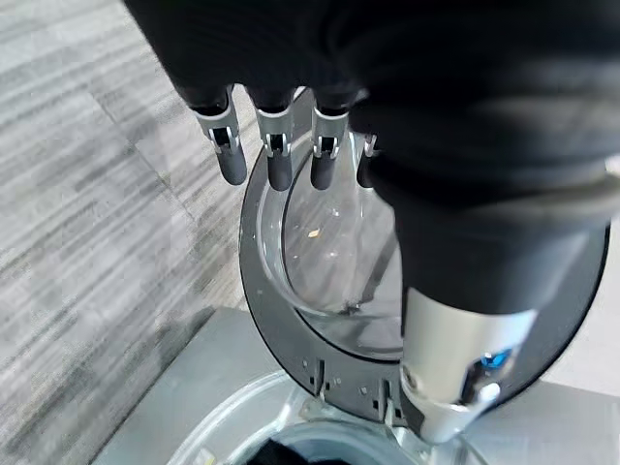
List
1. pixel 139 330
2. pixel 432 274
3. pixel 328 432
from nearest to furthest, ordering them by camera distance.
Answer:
pixel 432 274 < pixel 328 432 < pixel 139 330

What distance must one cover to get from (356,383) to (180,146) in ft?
1.88

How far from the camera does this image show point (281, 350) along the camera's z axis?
1.435ft

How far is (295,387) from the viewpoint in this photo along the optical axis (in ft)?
1.49

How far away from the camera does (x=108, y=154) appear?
53.7cm

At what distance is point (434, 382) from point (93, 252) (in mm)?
595

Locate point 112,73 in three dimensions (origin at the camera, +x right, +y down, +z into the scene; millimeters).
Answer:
(-358, -314, 537)

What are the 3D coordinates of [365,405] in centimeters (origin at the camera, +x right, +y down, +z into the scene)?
(6.1, 18.8, 36.7)

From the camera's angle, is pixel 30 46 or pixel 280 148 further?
pixel 30 46

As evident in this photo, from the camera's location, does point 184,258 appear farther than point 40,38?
Yes

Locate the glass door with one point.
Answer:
(329, 263)

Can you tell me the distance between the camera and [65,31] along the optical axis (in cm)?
48.1

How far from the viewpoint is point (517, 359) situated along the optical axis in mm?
270

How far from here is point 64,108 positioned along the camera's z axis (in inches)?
19.15

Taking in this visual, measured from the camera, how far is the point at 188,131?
0.65m

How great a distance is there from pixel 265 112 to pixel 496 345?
0.428 feet

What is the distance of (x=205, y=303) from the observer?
2.261ft

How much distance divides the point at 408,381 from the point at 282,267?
0.31 metres
